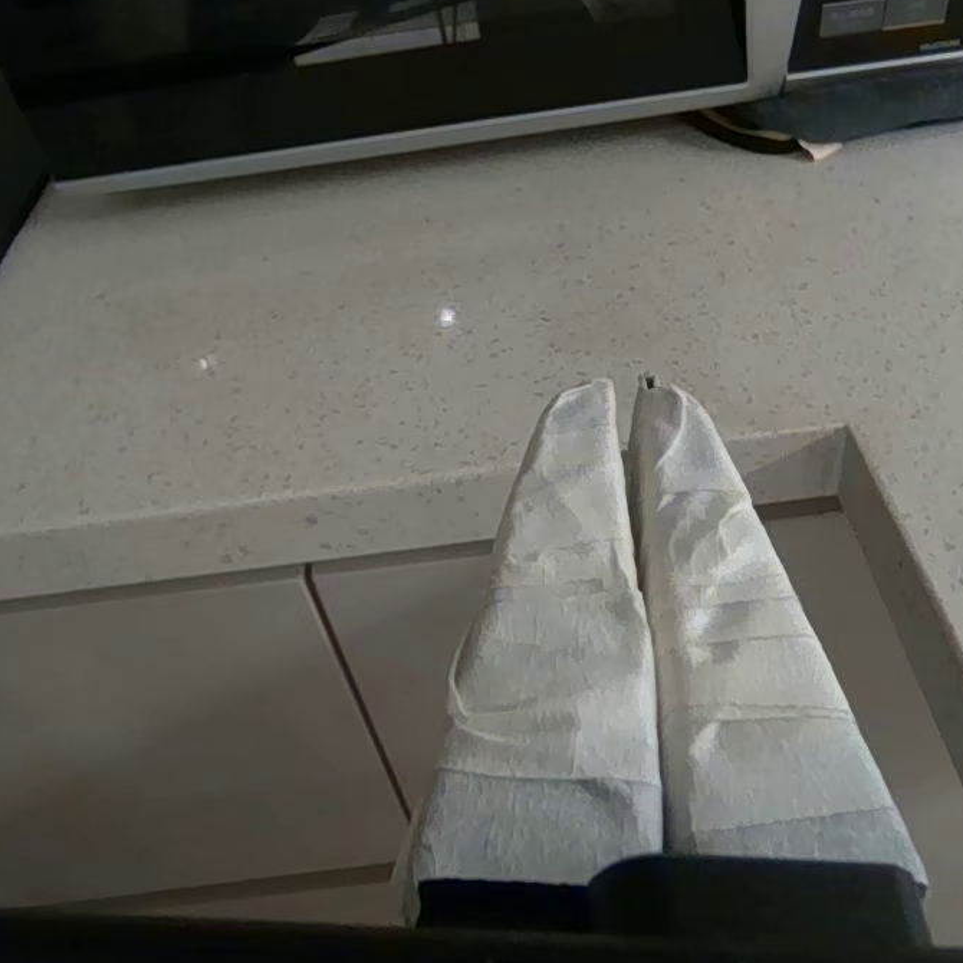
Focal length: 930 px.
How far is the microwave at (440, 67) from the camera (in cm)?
46.4
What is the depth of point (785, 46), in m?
0.464
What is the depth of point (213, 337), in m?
0.420
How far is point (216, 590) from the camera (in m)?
0.361
